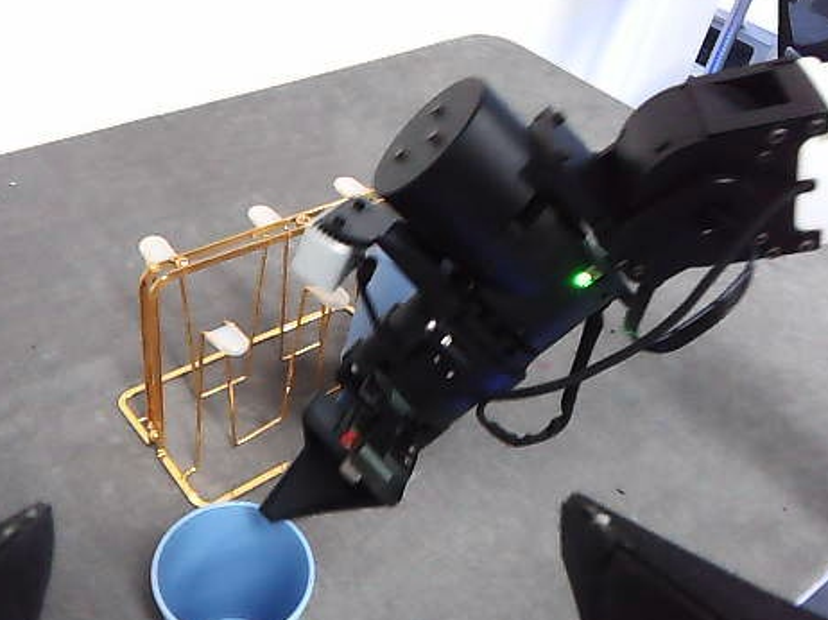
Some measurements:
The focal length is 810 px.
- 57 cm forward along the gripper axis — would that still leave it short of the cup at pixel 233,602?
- No.
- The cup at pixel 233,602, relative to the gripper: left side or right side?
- Left.
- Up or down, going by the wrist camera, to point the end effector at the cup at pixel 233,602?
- Down.
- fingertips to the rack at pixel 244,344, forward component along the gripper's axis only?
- Approx. 34.3 cm.
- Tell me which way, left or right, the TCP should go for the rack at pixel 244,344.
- Left.
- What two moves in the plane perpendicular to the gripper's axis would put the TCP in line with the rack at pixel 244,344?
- Left 3.9 cm; down 8.9 cm.
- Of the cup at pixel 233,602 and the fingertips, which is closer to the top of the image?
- The fingertips.
